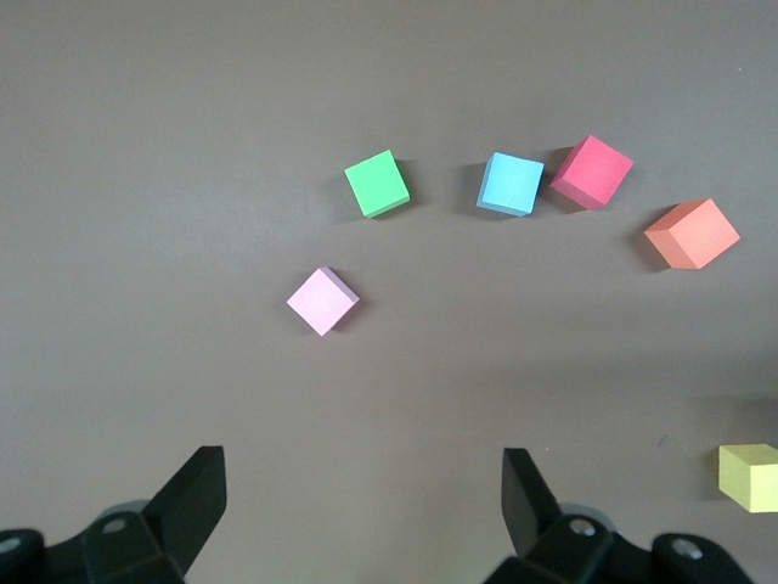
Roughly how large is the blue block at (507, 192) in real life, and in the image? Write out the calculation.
Actual size ≈ 6.7 cm
Edges: (503, 212), (517, 157)
Size in the image = √((517 - 503)² + (212 - 157)²) = 57 px
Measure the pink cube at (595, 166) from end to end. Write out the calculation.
Actual size ≈ 7.5 cm
Edges: (573, 201), (609, 146)
Size in the image = √((609 - 573)² + (201 - 146)²) = 66 px
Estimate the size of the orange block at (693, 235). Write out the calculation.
Actual size ≈ 8.1 cm
Edges: (672, 208), (712, 259)
Size in the image = √((712 - 672)² + (259 - 208)²) = 65 px
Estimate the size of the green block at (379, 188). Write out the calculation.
Actual size ≈ 6.4 cm
Edges: (367, 160), (388, 209)
Size in the image = √((388 - 367)² + (209 - 160)²) = 53 px
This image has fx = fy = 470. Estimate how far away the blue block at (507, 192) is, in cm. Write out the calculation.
Distance from the camera = focal length · actual size / size in the image = 470 · 6.7 / 57 = 55.2 cm
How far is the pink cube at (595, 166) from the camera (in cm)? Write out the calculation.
Distance from the camera = focal length · actual size / size in the image = 470 · 7.5 / 66 = 53.4 cm
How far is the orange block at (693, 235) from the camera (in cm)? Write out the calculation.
Distance from the camera = focal length · actual size / size in the image = 470 · 8.1 / 65 = 58.6 cm
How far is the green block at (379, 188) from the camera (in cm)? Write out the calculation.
Distance from the camera = focal length · actual size / size in the image = 470 · 6.4 / 53 = 56.8 cm
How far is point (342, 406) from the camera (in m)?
0.656
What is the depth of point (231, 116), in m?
0.627
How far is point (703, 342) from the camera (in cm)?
62.4
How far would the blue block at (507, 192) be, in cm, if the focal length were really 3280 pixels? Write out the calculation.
Distance from the camera = focal length · actual size / size in the image = 3280 · 6.7 / 57 = 385.5 cm
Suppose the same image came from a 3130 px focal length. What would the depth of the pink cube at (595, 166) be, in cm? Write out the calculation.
Distance from the camera = focal length · actual size / size in the image = 3130 · 7.5 / 66 = 355.7 cm
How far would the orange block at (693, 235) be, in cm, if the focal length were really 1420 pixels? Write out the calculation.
Distance from the camera = focal length · actual size / size in the image = 1420 · 8.1 / 65 = 177.0 cm
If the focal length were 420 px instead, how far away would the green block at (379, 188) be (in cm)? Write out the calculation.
Distance from the camera = focal length · actual size / size in the image = 420 · 6.4 / 53 = 50.7 cm
